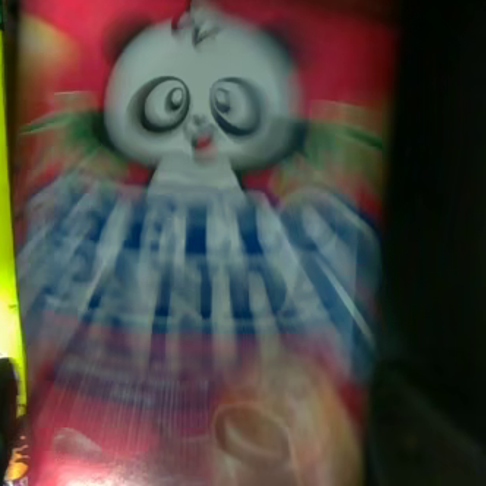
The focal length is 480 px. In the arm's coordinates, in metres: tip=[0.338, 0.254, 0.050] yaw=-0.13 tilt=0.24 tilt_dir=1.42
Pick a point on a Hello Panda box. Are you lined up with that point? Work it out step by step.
Hello Panda box: at (205, 68)
Spot straight below the gripper: (189, 394)
Offset right in the picture ≈ 0.002 m
Offset up in the picture ≈ 0.063 m
Picture right, in the arm's axes = (cos(yaw), sin(yaw)) = (cos(-0.13), sin(-0.13)) = (0.992, -0.130)
Picture up, in the arm's axes = (-sin(yaw), cos(yaw)) = (0.130, 0.992)
Move = offset right × picture right + offset up × picture up = 0.002 × (0.992, -0.130) + 0.063 × (0.130, 0.992) = (0.010, 0.062) m
Goal = tip + move = (0.338, 0.254) + (0.010, 0.062) = (0.348, 0.316) m
Length of the move = √(0.010² + 0.062²) = 0.063 m
Lined up (within 0.02 m)? 0.063 ≥ 0.02, so no
